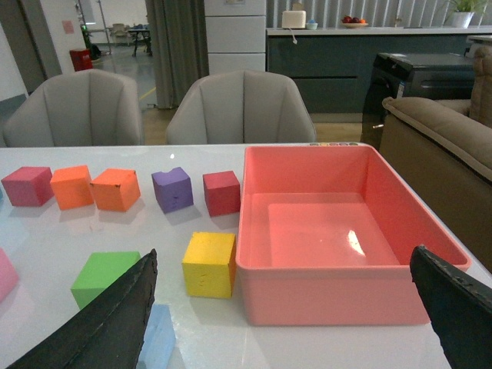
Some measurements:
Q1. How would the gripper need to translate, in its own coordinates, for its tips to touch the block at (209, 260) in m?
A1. 0.055 m to the left, 0.199 m down and 0.208 m forward

